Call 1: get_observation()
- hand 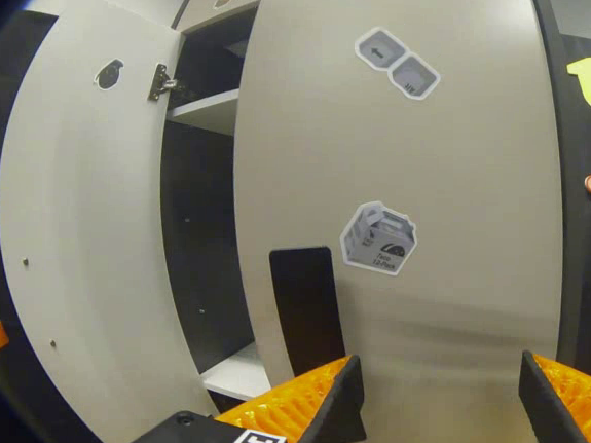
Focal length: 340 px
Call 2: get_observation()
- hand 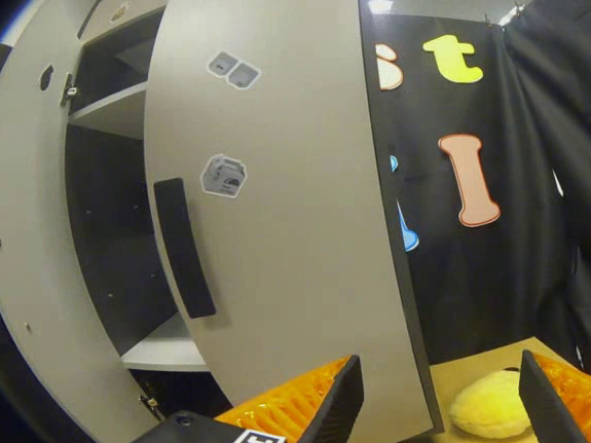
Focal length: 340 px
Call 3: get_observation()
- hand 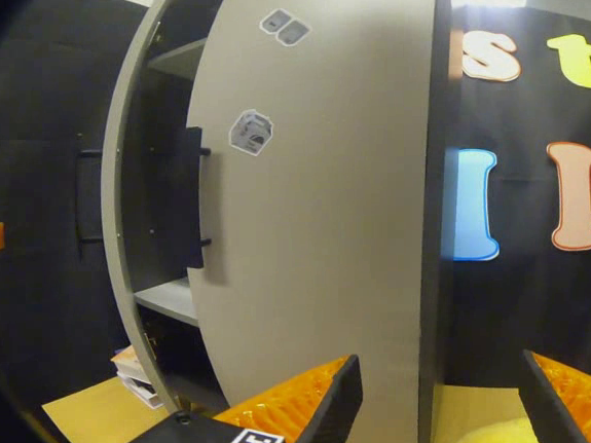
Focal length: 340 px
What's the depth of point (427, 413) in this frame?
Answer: 297 millimetres
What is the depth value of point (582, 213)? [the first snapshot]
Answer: 190 millimetres
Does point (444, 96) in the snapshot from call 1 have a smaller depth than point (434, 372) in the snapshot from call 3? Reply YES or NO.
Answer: YES
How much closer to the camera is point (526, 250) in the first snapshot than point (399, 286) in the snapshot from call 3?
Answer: 73 millimetres
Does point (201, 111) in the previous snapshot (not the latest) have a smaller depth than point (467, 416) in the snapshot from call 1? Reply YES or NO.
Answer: NO
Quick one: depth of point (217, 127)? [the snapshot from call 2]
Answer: 333 millimetres
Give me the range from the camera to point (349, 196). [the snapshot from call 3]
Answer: 280 millimetres
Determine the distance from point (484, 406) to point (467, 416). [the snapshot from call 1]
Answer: 23 millimetres
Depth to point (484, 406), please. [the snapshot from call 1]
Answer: 228 millimetres
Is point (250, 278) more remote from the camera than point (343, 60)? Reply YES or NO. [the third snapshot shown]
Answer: YES
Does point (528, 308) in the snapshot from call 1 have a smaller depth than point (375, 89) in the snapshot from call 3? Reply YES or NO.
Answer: YES
